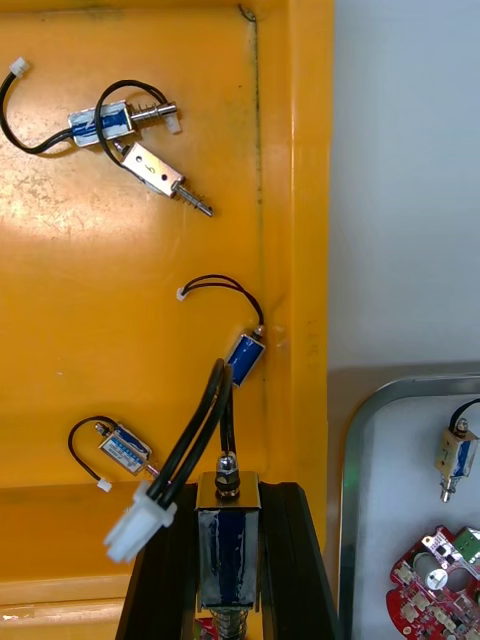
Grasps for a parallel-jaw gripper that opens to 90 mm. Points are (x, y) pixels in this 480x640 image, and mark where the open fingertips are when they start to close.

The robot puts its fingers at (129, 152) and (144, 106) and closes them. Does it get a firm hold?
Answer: No

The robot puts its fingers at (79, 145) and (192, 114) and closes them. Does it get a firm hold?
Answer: No

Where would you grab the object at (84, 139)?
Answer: [[117, 192], [153, 62]]

